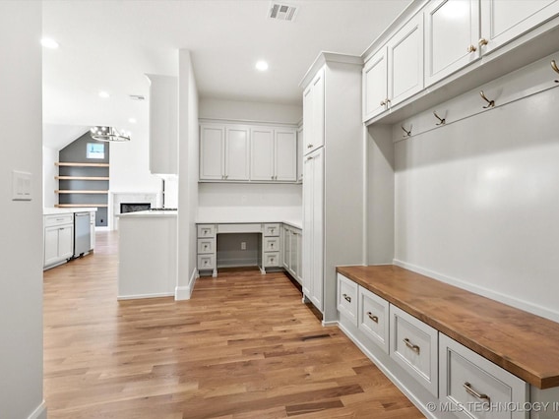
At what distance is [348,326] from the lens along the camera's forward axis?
259 centimetres

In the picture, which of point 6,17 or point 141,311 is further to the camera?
point 141,311

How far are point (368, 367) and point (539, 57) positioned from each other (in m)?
2.07

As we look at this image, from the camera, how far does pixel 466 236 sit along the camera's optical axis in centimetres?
197

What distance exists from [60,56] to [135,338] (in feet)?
11.5

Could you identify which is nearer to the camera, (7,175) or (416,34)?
(7,175)

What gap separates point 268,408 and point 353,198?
1.83m

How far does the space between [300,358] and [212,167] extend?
3507mm

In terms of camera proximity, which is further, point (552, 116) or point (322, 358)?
point (322, 358)

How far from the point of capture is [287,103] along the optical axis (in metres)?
5.20

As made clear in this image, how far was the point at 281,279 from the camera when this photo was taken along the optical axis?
4.47m

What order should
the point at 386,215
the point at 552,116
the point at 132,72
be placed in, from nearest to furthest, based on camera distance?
the point at 552,116 → the point at 386,215 → the point at 132,72

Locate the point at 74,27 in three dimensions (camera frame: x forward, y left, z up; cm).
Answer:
(308, 205, 183)

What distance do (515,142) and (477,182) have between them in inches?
13.0

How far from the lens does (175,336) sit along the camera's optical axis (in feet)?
8.51

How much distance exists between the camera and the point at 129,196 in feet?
36.9

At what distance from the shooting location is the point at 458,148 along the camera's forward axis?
2.05 meters

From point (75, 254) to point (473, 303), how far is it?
6.56 metres

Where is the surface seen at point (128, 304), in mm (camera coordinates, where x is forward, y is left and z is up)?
(3436, 1695, -1068)

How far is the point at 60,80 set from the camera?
4601 millimetres

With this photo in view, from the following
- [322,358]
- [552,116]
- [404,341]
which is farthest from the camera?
[322,358]

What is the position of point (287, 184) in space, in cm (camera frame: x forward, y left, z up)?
(542, -16, 45)

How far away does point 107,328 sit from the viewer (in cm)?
280
